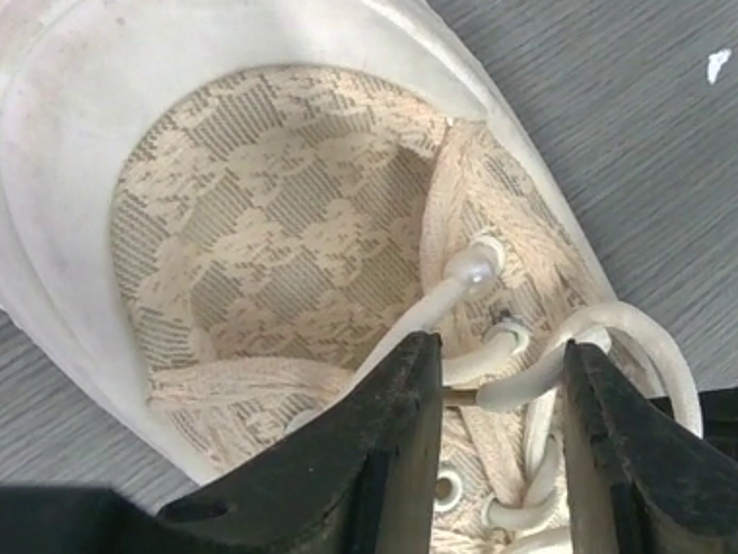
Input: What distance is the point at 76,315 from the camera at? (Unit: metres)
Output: Approximately 0.136 metres.
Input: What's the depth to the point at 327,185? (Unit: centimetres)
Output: It's roughly 15.7 centimetres from the lens.
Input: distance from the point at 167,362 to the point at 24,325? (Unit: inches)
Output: About 0.9 inches, straight-line.
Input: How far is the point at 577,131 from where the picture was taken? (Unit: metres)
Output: It's roughly 0.211 metres from the lens.
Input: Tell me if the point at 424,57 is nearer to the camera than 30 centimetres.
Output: yes
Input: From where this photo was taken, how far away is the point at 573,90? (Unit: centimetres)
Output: 20.6 centimetres.
